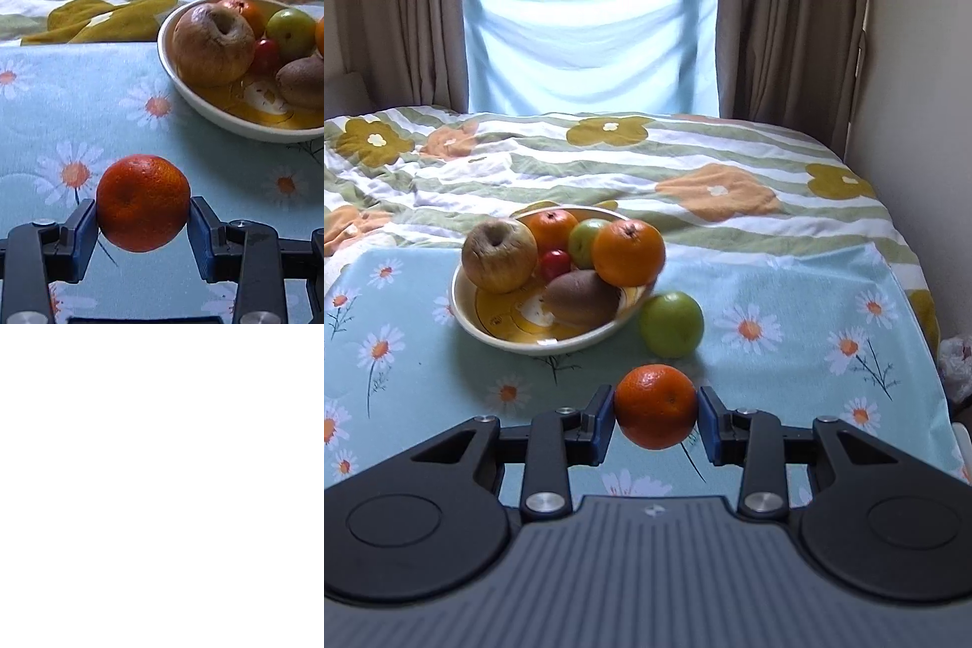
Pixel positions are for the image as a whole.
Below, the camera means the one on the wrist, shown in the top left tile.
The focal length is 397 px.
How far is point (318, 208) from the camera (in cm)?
27.8
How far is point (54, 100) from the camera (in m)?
0.342
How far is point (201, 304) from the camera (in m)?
0.229
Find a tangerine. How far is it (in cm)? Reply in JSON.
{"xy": [142, 202], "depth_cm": 13.7}
